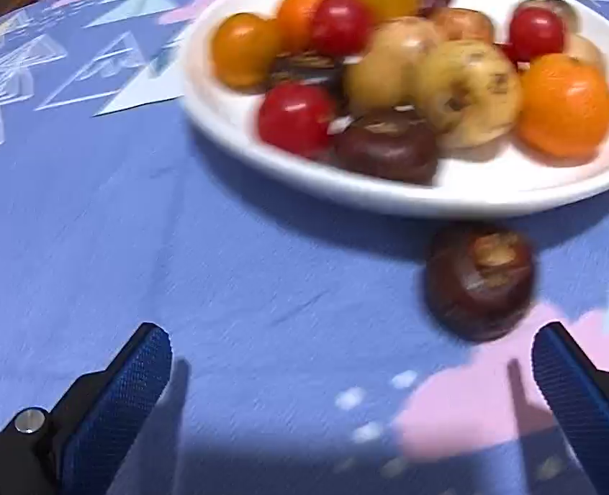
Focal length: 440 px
**Question:** When you look at this photo, can you tell me which of the two, pixel (26, 183) or pixel (580, 132), is positioned farther away from the camera that took it?
**Answer:** Pixel (26, 183).

**Question:** Distance of pixel (435, 377) from the lens (cm)?
**Answer:** 13.0 cm.

**Question:** Report the depth value at pixel (15, 275). Report lengths in cm.
**Answer:** 16.9 cm.

**Question:** Estimate the true distance between pixel (26, 183) and pixel (435, 377). Report lengths in cm.
**Answer:** 21.9 cm.

**Question:** How far from the camera would you say pixel (343, 286) is (cm)?
**Answer:** 15.4 cm.

**Question:** What distance is pixel (417, 179) from the camera at (cm)?
**Answer:** 14.9 cm.

